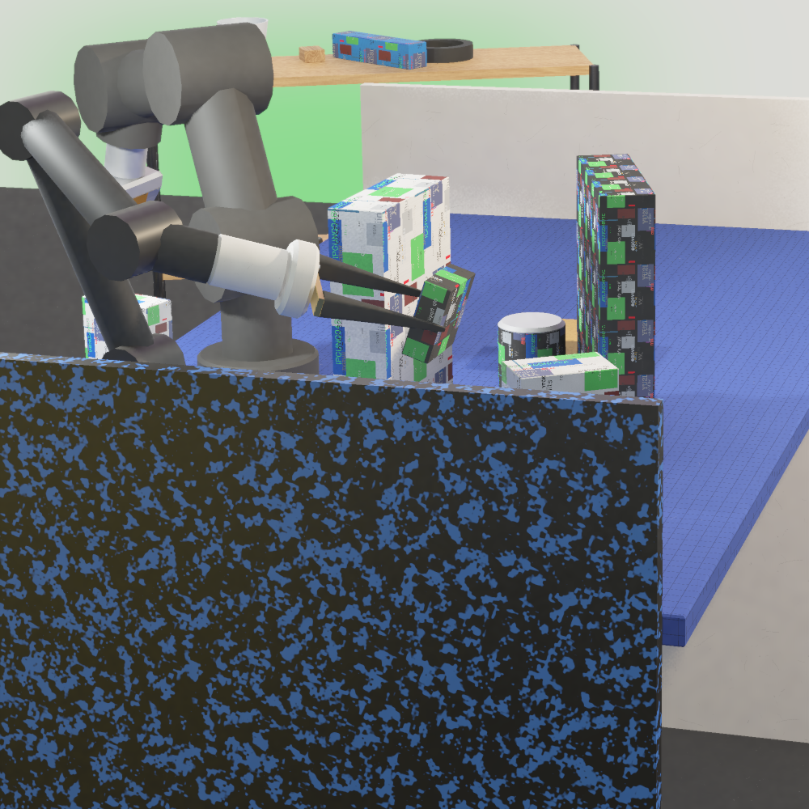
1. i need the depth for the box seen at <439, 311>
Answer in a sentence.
It's about 2.32 m away.
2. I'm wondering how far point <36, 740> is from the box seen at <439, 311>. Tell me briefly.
Looks like 0.53 m.
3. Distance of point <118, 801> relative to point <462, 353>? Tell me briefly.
Best guess: 0.94 m.
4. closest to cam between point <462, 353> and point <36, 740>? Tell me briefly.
Closer: point <36, 740>
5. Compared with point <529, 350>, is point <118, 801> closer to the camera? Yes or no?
yes
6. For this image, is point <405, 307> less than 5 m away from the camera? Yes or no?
yes
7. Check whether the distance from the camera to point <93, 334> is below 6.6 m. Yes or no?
yes
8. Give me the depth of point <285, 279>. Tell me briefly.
Looks like 2.31 m.
